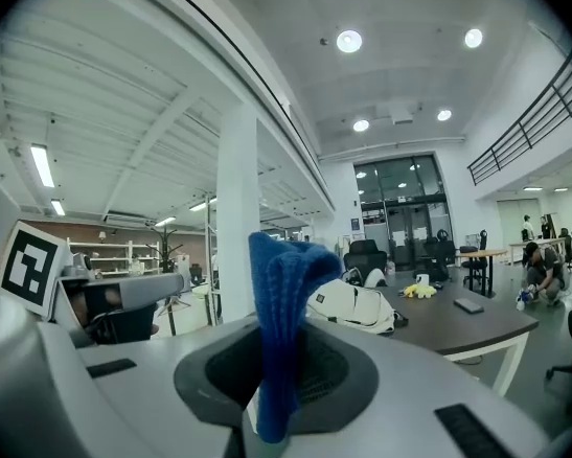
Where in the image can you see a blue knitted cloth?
[278,316]

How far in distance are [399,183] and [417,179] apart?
74.7 cm

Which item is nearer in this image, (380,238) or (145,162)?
(145,162)

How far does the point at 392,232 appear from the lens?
17.405 feet

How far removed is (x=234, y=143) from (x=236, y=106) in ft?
1.461

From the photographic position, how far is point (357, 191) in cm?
578.8

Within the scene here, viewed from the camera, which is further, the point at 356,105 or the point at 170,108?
the point at 356,105

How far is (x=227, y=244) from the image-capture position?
1.023m

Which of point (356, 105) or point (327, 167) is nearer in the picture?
point (356, 105)

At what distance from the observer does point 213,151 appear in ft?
6.919

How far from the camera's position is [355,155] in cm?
579.2

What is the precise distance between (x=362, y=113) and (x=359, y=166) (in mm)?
2113

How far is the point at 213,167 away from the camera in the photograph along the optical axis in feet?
8.303

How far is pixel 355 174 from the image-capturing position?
591.7 centimetres

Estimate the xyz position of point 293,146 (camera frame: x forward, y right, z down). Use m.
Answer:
(2.278, 0.117, -1.258)

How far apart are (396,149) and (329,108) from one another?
9.819 ft

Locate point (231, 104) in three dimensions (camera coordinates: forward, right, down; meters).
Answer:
(1.164, -0.472, -1.122)

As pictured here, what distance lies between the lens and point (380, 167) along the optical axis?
18.763 ft
